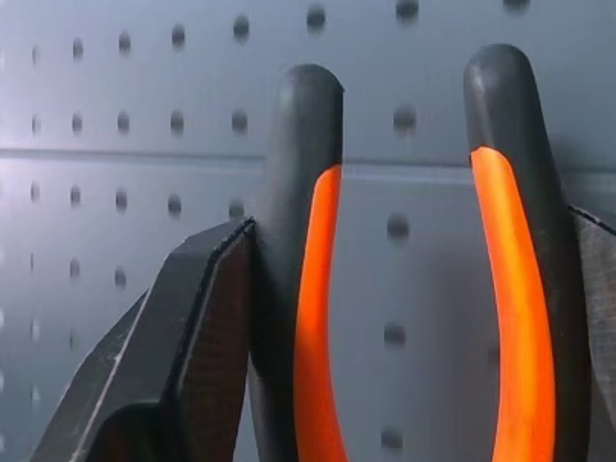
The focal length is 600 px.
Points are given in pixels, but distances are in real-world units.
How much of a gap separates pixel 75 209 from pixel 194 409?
0.154m

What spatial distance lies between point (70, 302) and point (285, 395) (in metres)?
0.146

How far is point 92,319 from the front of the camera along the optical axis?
204mm

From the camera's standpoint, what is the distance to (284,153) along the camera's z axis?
0.091 m

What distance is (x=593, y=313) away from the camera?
85 mm

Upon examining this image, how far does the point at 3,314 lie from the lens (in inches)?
9.27

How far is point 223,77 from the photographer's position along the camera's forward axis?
0.163 metres

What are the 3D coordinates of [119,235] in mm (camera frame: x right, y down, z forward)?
(-58, 1, 194)

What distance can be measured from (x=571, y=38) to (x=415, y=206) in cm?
4.8

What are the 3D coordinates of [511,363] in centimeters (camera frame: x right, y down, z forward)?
(2.8, 1.8, 8.2)

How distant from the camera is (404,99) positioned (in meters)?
0.132

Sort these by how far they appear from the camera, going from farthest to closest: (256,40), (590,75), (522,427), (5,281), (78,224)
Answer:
(5,281) → (78,224) → (256,40) → (590,75) → (522,427)

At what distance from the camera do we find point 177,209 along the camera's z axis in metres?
0.179

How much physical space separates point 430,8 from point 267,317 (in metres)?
0.079

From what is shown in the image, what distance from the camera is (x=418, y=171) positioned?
132 millimetres

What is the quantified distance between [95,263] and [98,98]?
0.174ft

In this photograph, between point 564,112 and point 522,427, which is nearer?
point 522,427

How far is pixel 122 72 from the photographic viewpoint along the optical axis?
187 mm

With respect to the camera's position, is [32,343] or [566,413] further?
[32,343]

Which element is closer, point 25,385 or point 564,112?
point 564,112

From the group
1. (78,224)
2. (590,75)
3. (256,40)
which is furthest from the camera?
(78,224)

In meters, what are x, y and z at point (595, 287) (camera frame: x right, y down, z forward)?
(0.041, 0.008, 0.084)

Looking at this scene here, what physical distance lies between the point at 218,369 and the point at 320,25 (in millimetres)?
95
